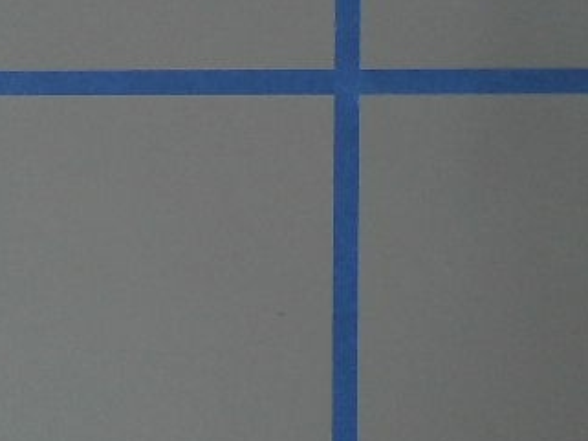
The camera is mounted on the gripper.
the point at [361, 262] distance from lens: 0.342 m
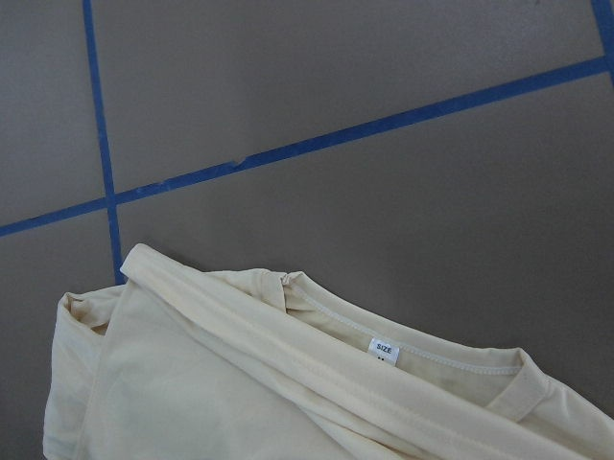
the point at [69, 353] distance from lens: 0.384 m
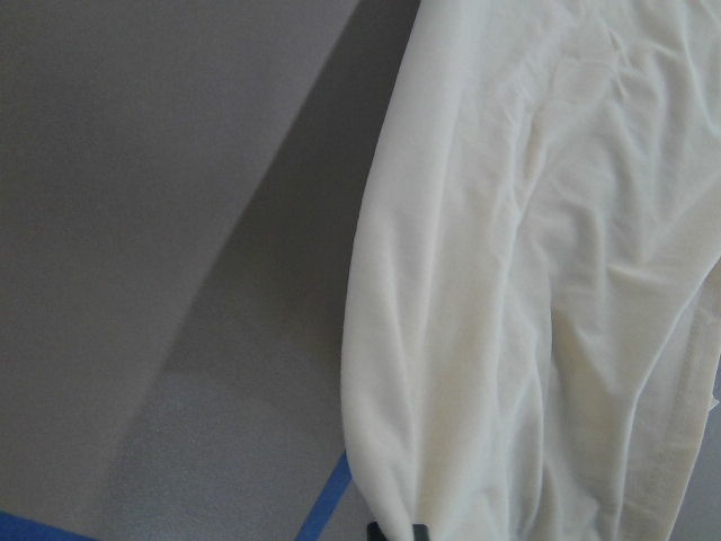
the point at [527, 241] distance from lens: 0.245 m
